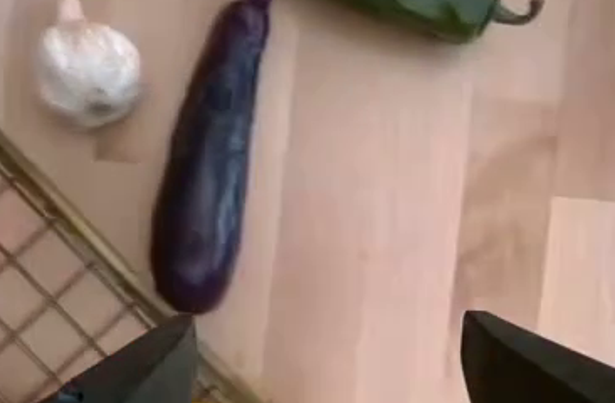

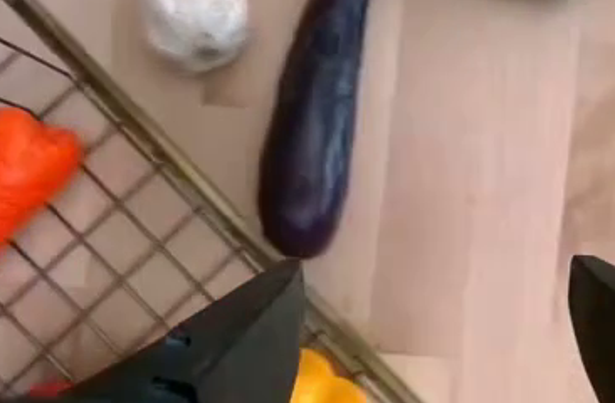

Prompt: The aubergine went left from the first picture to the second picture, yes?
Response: no

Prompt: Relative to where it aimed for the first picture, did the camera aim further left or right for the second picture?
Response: left

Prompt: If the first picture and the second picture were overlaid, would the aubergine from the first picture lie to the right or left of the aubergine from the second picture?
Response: left

